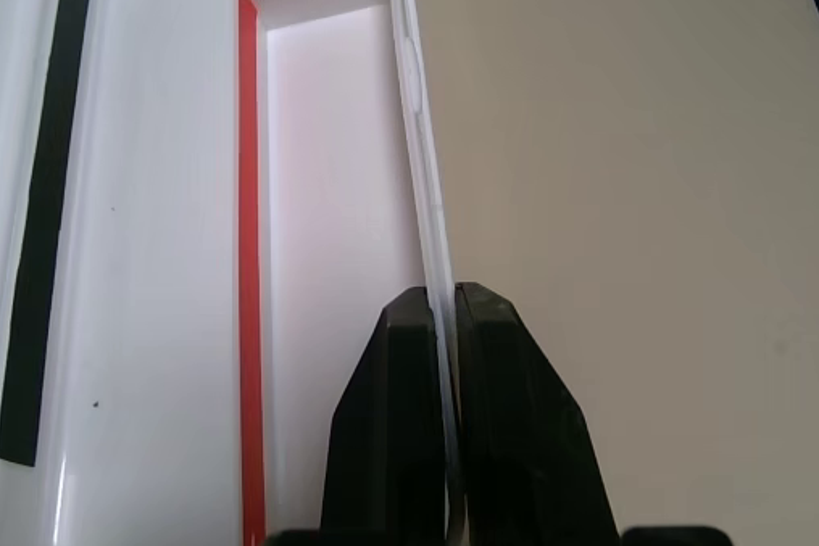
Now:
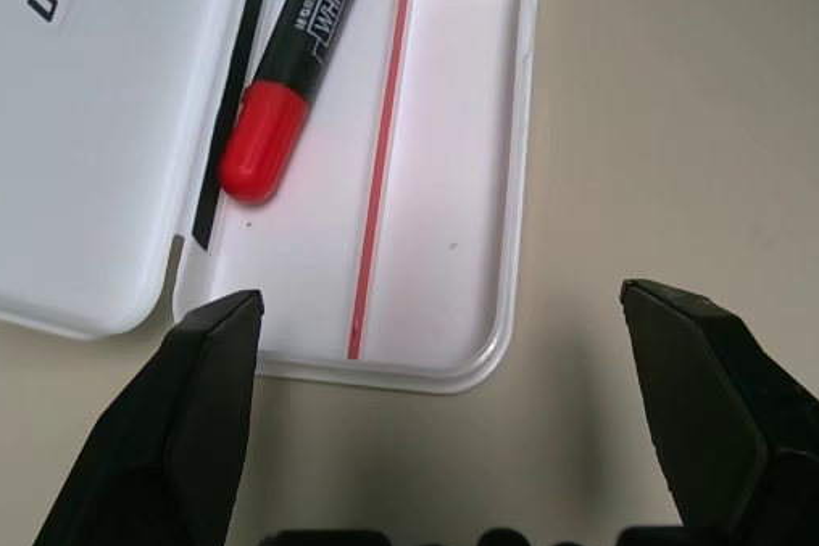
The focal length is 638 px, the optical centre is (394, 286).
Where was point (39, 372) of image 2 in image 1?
out of view
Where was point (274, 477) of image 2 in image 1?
out of view
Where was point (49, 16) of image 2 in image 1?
out of view
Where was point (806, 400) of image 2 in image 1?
on the gripper
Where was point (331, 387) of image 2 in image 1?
out of view
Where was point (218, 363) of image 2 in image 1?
on the gripper
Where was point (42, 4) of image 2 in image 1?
out of view
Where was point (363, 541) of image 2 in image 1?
on the gripper
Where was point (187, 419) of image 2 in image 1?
on the gripper
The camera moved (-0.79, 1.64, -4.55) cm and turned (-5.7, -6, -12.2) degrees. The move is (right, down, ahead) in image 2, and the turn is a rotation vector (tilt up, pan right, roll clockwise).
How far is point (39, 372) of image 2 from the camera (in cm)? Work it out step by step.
In image 1: out of view, so can't triangulate
Estimated depth ≈ 17.8 cm
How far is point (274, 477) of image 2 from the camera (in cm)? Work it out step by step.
In image 1: out of view, so can't triangulate
Estimated depth ≈ 16.3 cm
